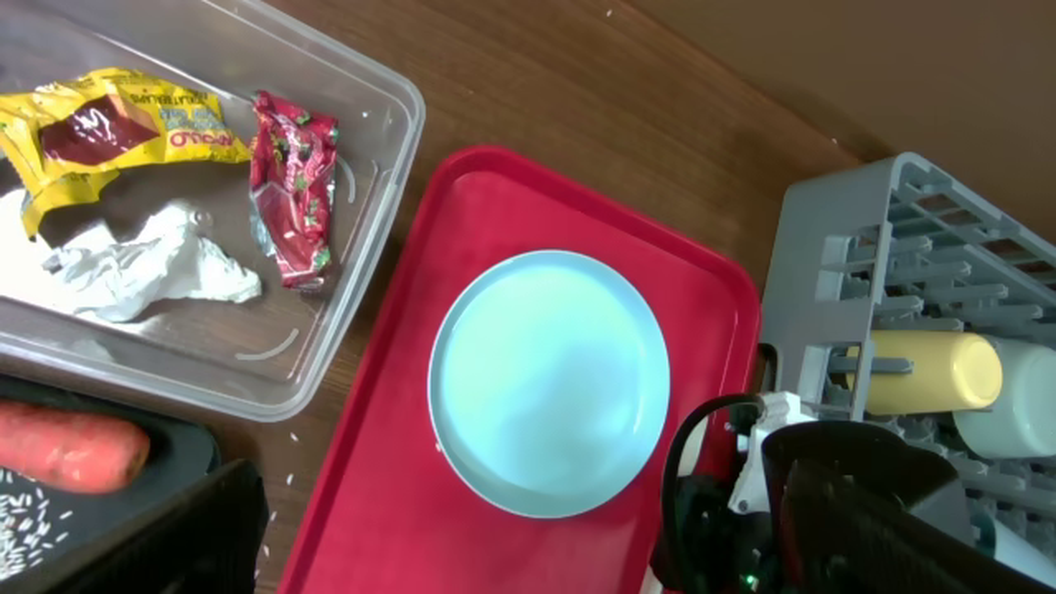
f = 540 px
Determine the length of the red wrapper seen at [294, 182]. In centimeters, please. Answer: Approx. 10.9 centimeters
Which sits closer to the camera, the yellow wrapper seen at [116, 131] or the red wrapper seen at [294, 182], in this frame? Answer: The yellow wrapper
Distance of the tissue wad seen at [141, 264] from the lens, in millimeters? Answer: Approx. 295 millimeters
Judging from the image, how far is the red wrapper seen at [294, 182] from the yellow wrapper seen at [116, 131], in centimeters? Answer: Approx. 8.9 centimeters
